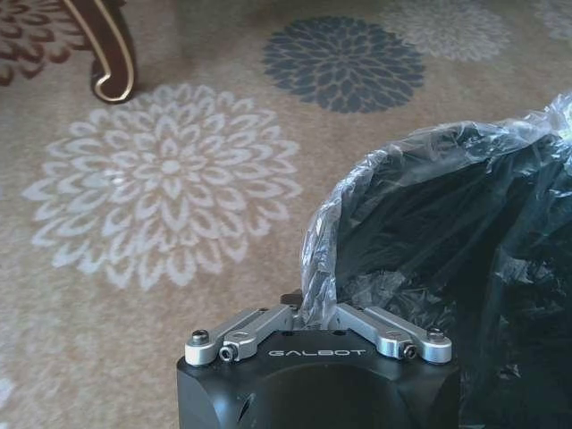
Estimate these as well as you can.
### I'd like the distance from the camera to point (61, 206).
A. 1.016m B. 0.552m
B

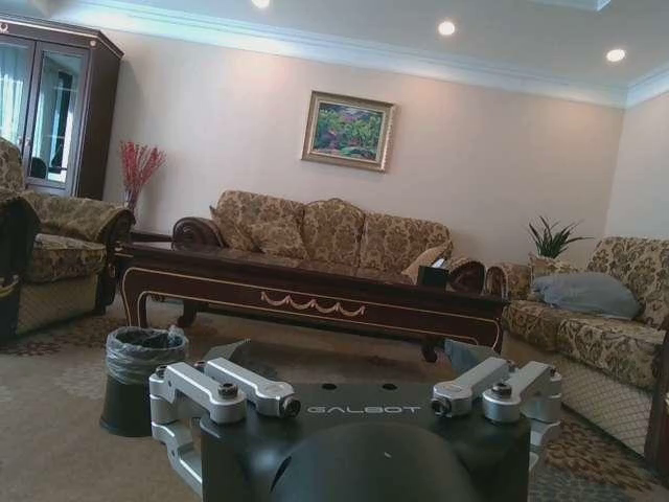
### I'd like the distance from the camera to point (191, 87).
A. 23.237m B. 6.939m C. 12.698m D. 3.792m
D

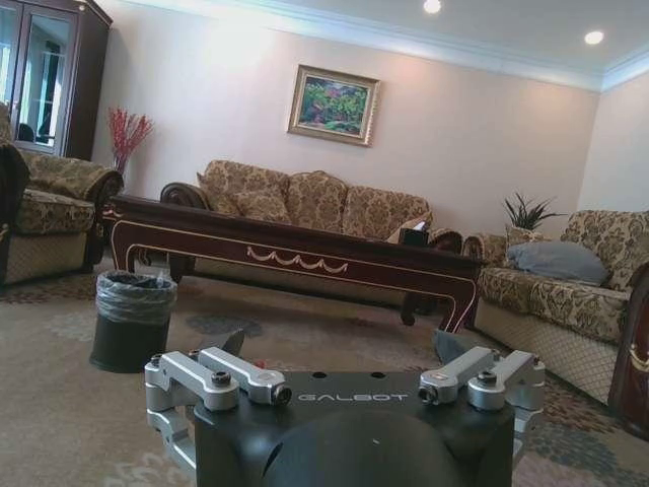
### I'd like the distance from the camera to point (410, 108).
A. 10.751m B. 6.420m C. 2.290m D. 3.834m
D

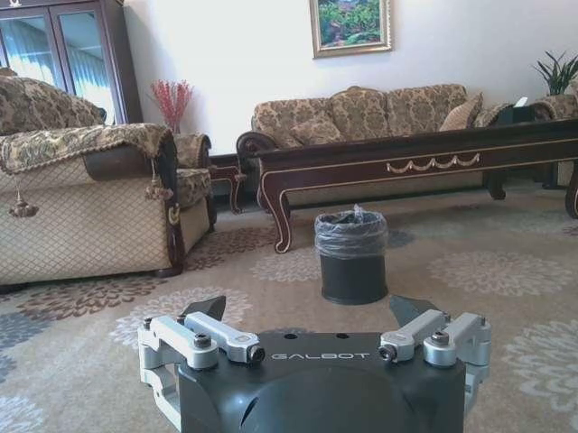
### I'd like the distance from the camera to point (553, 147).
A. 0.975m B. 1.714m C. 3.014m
B

